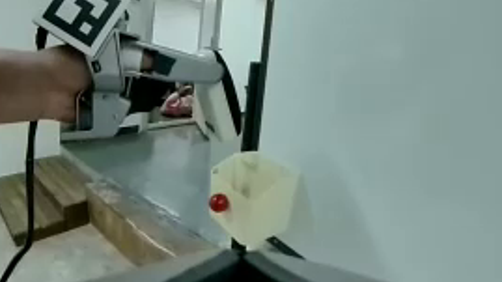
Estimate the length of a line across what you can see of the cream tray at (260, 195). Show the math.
Physical size ≈ 13.5 cm
Edge pixels: (210, 189), (291, 211)
Size in the image = sqrt((291 - 210)^2 + (211 - 189)^2) = 84 px
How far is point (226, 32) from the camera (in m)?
4.139
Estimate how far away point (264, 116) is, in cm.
51.5
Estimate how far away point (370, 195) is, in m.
0.342
